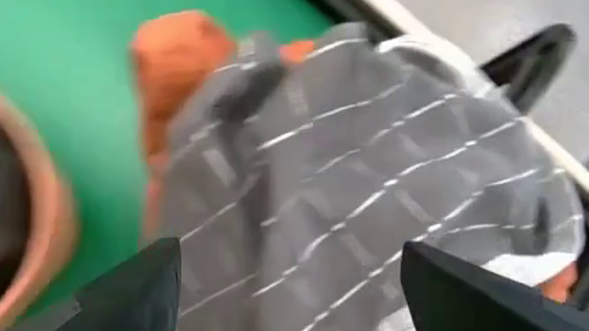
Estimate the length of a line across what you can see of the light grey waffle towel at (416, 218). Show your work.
Physical span ≈ 24.2 cm
Edges: (161, 235), (579, 208)
Span in pixels = sqrt((579 - 161)^2 + (235 - 208)^2) = 419 px
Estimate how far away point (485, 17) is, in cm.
132.3
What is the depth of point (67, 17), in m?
0.29
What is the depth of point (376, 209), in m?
0.21
